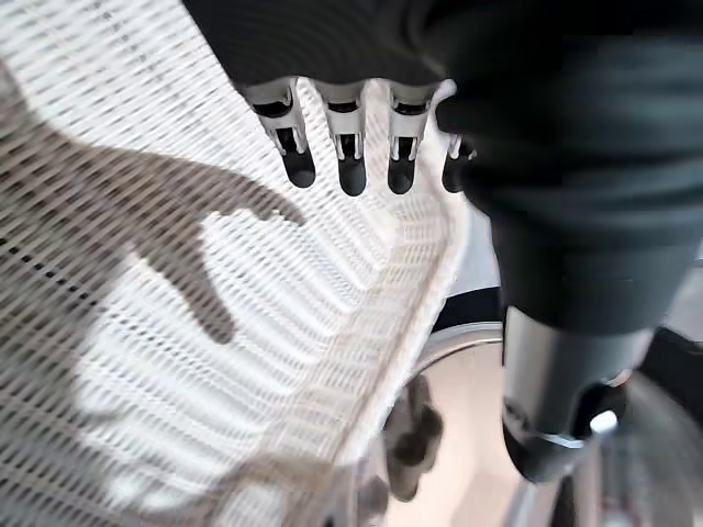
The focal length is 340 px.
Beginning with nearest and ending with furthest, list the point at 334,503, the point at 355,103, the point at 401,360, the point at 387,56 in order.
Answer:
the point at 387,56
the point at 355,103
the point at 334,503
the point at 401,360

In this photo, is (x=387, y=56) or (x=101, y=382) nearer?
(x=387, y=56)

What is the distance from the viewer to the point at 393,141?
139mm

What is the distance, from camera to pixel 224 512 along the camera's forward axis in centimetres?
20.4

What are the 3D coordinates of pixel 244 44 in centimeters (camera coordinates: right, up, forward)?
(-2.4, 5.0, 7.3)

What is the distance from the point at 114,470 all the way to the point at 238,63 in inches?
7.72

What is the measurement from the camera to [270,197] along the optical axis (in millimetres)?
224

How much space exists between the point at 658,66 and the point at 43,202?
0.673ft

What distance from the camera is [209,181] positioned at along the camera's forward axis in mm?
198

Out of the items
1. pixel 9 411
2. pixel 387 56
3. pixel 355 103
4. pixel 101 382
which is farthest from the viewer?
pixel 101 382

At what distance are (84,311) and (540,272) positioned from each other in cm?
19.0

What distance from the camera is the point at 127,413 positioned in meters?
0.175

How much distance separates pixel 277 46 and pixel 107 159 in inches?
5.51

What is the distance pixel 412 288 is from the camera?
26.9 cm

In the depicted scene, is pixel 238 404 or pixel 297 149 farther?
pixel 238 404

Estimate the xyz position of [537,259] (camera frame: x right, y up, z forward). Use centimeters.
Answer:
(3.1, 0.4, 6.1)

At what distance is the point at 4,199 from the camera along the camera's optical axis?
0.463 ft

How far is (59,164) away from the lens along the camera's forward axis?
0.153m

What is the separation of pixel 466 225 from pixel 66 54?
25.2 cm

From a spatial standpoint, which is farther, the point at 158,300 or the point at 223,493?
the point at 223,493

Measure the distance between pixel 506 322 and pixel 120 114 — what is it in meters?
0.196

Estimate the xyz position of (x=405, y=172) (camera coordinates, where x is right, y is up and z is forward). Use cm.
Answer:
(2.1, 4.9, 15.3)

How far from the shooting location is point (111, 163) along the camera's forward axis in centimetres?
16.6
